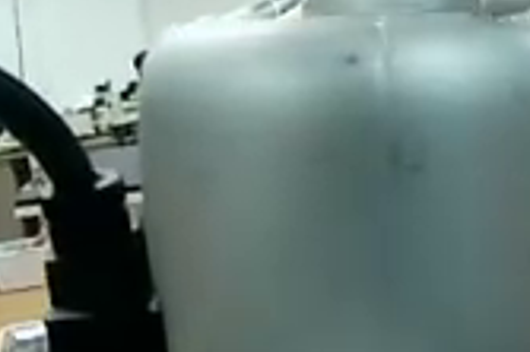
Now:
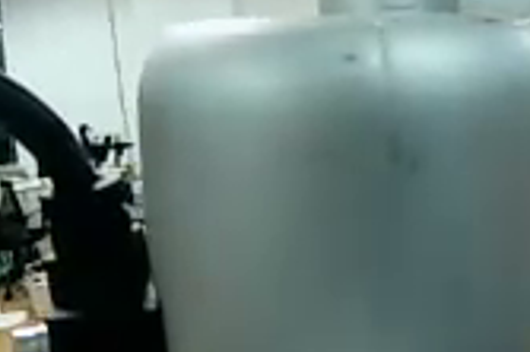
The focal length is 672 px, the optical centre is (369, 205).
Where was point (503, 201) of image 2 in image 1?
moved
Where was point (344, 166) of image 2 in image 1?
moved
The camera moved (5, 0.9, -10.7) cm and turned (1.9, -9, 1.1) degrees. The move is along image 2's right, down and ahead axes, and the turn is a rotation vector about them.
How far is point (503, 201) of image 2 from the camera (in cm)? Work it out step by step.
Same point in image 1: it moved, so can't triangulate
Depth ≈ 7.1 cm
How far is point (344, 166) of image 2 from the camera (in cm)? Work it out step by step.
Same point in image 1: it moved, so can't triangulate
Depth ≈ 6.7 cm
